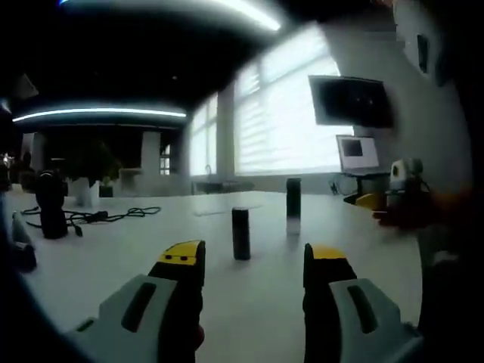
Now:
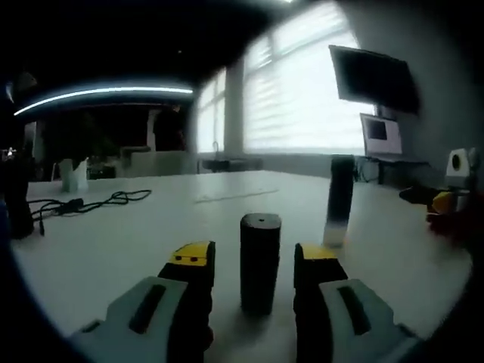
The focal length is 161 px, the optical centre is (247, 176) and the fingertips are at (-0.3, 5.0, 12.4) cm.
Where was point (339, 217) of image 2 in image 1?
[293, 216]
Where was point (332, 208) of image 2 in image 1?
[288, 211]
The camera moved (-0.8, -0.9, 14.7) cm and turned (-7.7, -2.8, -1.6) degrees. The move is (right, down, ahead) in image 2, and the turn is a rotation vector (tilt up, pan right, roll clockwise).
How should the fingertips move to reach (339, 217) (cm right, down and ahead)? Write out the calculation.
Match in image 1: (293, 216)
Lens distortion: too large to triangulate
Depth ≈ 18.2 cm
Right of the camera ≈ 12.1 cm
Down from the camera ≈ 5.4 cm
From the fingertips = (right, down, depth) − fingertips = (12.1, 5.4, 18.2) − (-0.3, 5.0, 12.4) = (12.4, 0.4, 5.8) cm
If I closed now, would that point be between the fingertips? no
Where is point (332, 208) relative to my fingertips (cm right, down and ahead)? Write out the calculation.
Match in image 1: (288, 211)
Lens distortion: too large to triangulate
Depth ≈ 18.5 cm
Right of the camera ≈ 11.0 cm
Down from the camera ≈ 4.1 cm
From the fingertips = (right, down, depth) − fingertips = (11.0, 4.1, 18.5) − (-0.3, 5.0, 12.4) = (11.3, -0.9, 6.1) cm
If I closed now, would that point be between the fingertips? no
